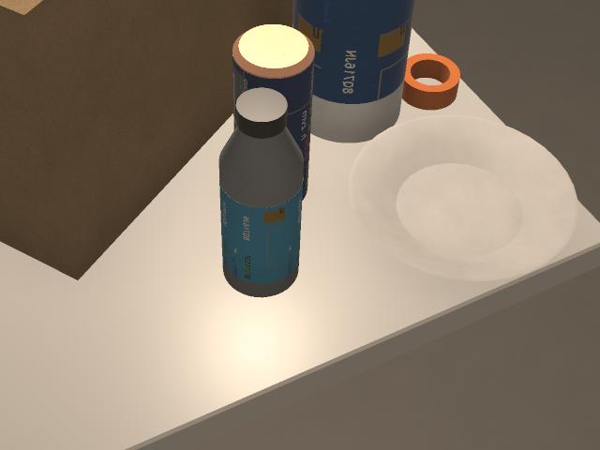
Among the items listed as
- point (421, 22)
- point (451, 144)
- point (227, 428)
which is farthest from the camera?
point (421, 22)

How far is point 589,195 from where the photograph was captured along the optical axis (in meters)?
1.639

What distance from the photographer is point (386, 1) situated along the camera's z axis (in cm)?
71.1

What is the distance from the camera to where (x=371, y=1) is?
707 millimetres

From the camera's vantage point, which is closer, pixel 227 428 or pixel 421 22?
pixel 227 428

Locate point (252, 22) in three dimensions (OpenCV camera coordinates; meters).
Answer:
(-0.036, -0.153, 0.790)

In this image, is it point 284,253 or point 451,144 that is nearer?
point 284,253

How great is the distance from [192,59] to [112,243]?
0.140 meters

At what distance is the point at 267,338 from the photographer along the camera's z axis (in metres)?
0.679

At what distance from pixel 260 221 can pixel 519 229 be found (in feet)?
0.680

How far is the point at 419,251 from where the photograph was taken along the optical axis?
720mm

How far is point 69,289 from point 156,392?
103 mm

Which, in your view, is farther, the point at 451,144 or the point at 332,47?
the point at 451,144

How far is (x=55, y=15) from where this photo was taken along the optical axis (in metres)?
0.567

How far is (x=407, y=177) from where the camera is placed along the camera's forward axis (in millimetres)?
776

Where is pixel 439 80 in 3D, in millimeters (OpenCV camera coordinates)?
(114, -119, 857)

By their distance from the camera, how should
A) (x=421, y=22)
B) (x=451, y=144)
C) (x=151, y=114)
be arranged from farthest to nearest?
(x=421, y=22), (x=451, y=144), (x=151, y=114)

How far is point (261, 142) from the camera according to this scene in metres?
0.612

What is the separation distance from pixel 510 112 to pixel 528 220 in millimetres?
1049

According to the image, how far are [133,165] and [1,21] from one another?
17.6cm

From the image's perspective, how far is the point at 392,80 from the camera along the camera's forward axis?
77.4cm

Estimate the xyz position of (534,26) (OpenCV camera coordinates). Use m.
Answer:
(0.433, -0.366, 1.924)

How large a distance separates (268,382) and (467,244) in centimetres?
18.0
